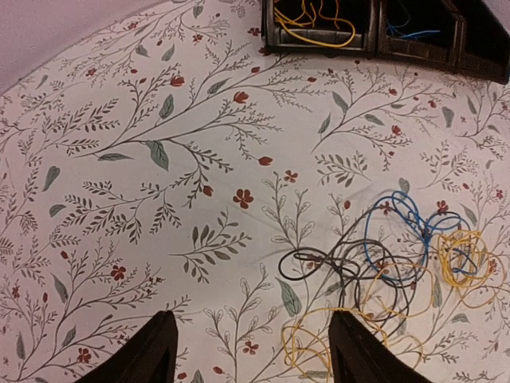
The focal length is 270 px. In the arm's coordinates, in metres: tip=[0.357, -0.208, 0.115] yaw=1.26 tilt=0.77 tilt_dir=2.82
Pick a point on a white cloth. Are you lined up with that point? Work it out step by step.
White cloth: pixel (119, 199)
Going straight down, the gripper lands at: (252, 300)
Gap right in the picture ≈ -0.122 m
Gap up in the picture ≈ 0.083 m
Picture right, in the arm's axes = (cos(yaw), sin(yaw)) = (cos(1.26), sin(1.26)) = (0.306, 0.952)
Picture up, in the arm's axes = (-sin(yaw), cos(yaw)) = (-0.952, 0.306)
Move = gap right × picture right + gap up × picture up = -0.122 × (0.306, 0.952) + 0.083 × (-0.952, 0.306) = (-0.116, -0.091) m
New position = tip + move = (0.357, -0.208) + (-0.116, -0.091) = (0.241, -0.299) m
Distance to move = √((-0.116)² + (-0.091)²) = 0.147 m
Lined up (within 0.02 m)? 0.147 ≥ 0.02, so no
